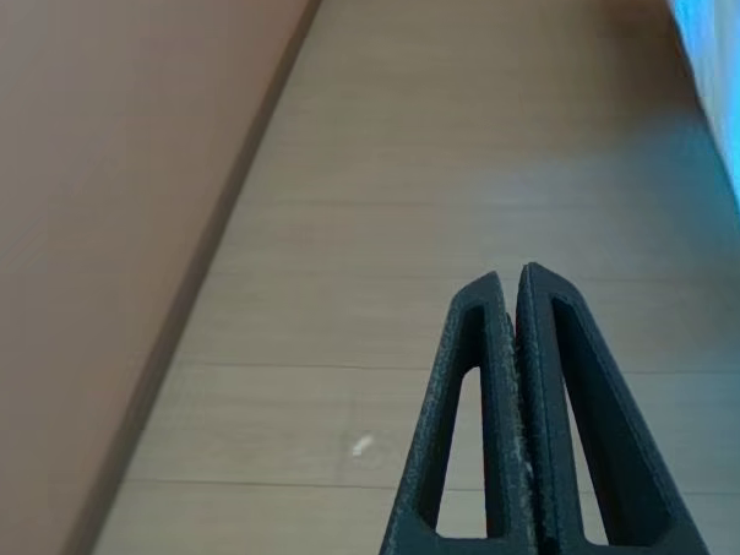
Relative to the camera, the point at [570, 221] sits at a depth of 1.32 meters.
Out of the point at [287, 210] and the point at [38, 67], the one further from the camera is the point at [287, 210].
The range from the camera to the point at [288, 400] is 1.06 meters.
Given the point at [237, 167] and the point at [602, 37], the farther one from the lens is the point at [602, 37].
